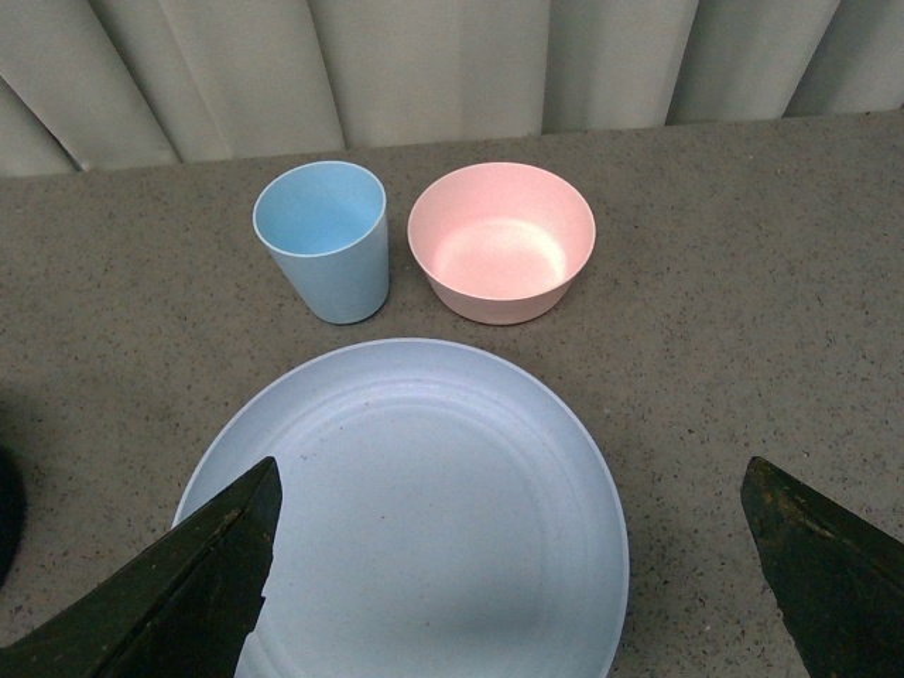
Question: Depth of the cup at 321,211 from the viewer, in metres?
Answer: 0.355 m.

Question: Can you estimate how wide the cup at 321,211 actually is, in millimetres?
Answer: 70 mm.

